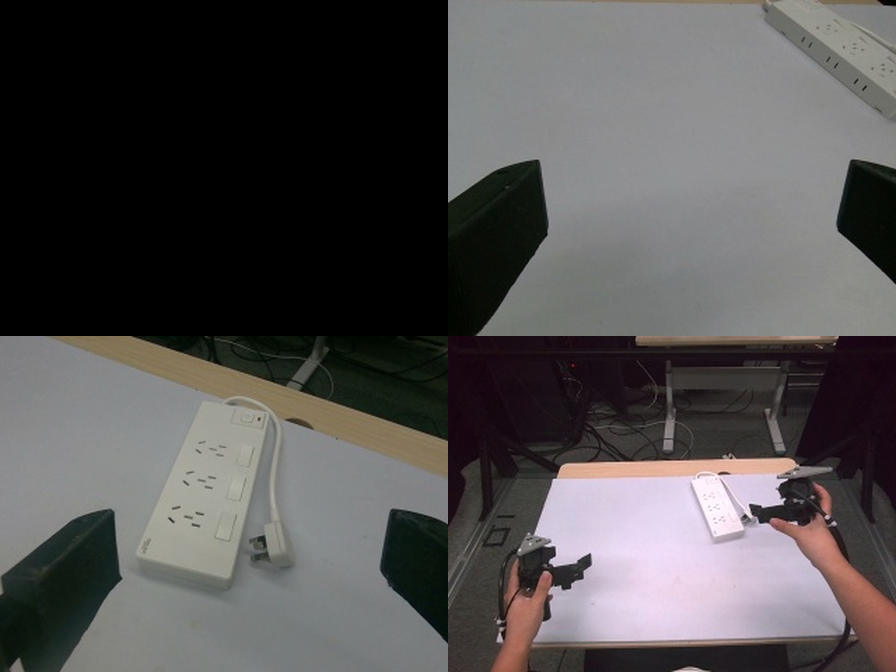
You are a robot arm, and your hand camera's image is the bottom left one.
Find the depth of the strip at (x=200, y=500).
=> 29.2cm
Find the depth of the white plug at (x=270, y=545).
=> 26.1cm
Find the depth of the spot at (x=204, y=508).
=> 28.7cm
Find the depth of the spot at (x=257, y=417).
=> 35.6cm
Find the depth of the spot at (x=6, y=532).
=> 29.4cm
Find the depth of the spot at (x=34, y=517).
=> 30.4cm
